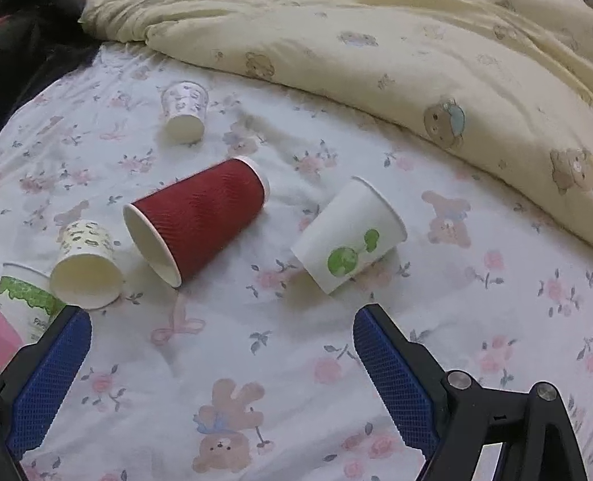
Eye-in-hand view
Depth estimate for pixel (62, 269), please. 25.8 centimetres, roughly.
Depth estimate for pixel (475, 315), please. 26.2 centimetres, roughly.
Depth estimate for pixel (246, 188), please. 32.4 centimetres, roughly.
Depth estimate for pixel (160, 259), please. 31.6 centimetres, roughly.
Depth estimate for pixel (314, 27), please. 44.7 centimetres, roughly.
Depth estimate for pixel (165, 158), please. 43.4 centimetres, roughly.
